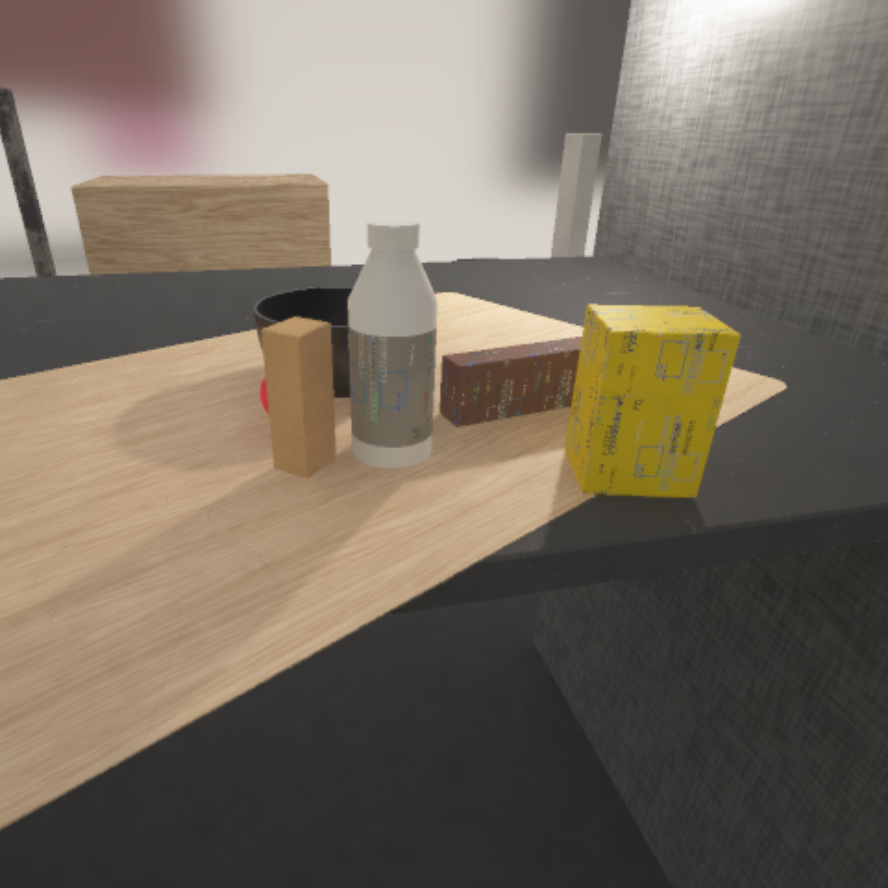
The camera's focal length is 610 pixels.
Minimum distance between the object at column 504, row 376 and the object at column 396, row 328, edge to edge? About 1.2 in.
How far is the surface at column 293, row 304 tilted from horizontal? About 87°.
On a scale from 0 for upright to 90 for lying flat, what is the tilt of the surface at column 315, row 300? About 3°.
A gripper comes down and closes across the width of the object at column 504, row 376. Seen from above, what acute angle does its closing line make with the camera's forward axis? About 27°.
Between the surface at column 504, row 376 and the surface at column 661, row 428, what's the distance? About 5.0 in.
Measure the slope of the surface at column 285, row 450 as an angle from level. About 90°.
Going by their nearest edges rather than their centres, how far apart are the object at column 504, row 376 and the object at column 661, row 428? About 2.3 in.
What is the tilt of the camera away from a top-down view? About 63°.
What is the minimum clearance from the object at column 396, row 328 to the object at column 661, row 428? About 3.5 in.
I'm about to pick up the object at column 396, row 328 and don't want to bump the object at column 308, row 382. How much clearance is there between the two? About 0.5 in.
